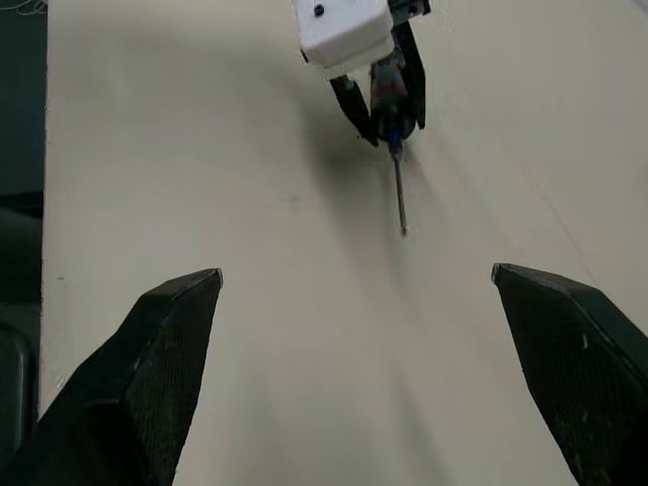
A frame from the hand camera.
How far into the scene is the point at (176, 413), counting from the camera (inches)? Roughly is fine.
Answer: 3 in
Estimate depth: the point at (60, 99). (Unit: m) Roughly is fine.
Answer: 0.30 m
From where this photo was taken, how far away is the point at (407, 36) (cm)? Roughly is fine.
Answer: 26 cm
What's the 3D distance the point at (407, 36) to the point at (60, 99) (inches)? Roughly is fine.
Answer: 10 in
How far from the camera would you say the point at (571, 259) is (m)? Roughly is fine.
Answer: 0.35 m
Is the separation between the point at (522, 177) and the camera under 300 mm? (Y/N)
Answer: N
